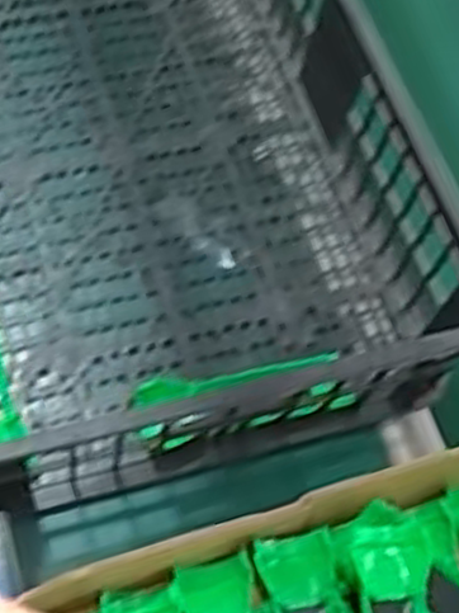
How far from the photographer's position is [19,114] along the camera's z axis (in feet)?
2.772

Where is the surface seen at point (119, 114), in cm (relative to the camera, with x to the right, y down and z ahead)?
(-10.2, -17.8, 85.8)

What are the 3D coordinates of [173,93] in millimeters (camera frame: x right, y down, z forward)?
(-53, -201, 876)

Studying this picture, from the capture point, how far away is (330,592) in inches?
24.95

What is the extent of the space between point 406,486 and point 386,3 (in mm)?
722

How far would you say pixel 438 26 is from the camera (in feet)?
3.868

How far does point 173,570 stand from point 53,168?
1.221ft

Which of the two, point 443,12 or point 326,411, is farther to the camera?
point 443,12

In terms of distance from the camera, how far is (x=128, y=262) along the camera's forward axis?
788 millimetres

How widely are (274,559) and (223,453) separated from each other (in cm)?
9.7

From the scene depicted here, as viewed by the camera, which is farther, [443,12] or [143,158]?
[443,12]

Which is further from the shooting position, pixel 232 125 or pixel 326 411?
pixel 232 125

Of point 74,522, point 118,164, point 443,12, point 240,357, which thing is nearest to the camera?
point 74,522

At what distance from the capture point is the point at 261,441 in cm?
71.7

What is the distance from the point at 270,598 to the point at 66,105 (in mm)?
476

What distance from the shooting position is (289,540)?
657mm

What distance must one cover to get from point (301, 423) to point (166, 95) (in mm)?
343

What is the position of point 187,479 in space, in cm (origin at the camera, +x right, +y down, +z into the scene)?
(-3.2, 13.0, 70.3)

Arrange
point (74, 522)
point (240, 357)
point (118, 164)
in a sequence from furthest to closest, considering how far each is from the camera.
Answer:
point (118, 164) → point (240, 357) → point (74, 522)

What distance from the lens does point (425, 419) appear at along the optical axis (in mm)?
765

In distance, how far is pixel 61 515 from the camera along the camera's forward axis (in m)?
0.681

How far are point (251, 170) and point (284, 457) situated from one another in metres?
0.270

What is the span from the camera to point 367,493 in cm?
66.4
